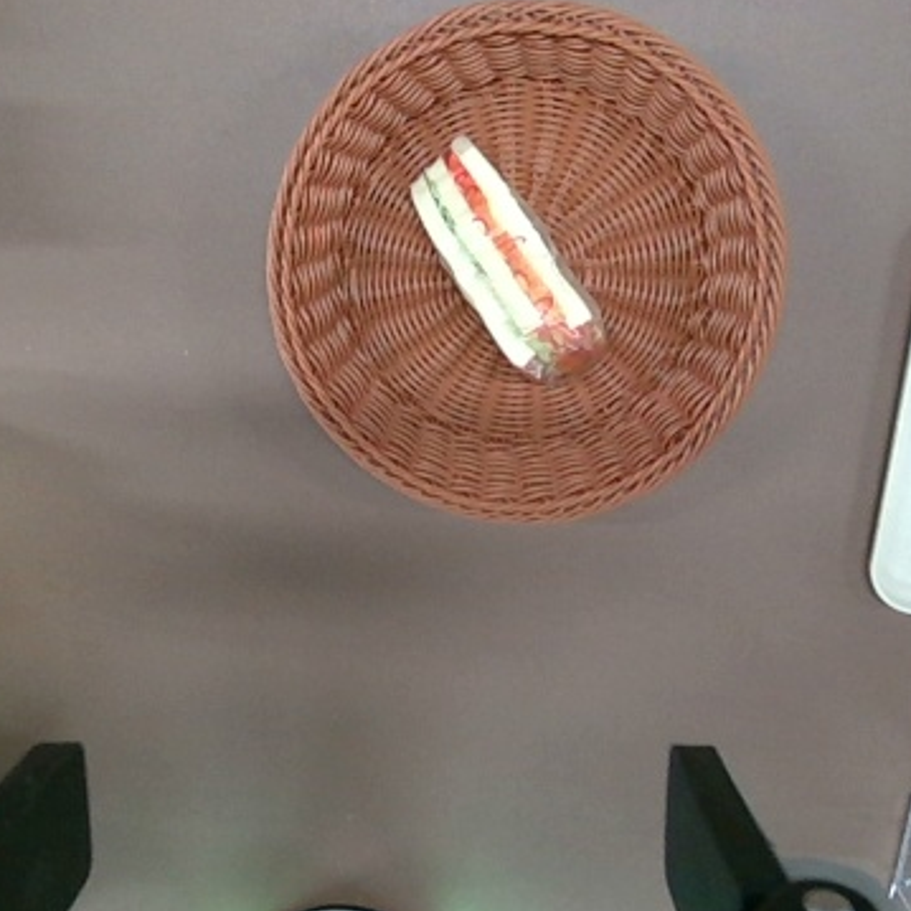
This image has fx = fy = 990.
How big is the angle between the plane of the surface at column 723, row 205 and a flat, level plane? 59°
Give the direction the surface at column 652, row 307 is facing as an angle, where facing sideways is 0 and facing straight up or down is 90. 82°
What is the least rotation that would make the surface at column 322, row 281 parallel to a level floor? 56°
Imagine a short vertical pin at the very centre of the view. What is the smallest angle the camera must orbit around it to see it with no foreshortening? 74°
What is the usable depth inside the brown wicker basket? 47 mm
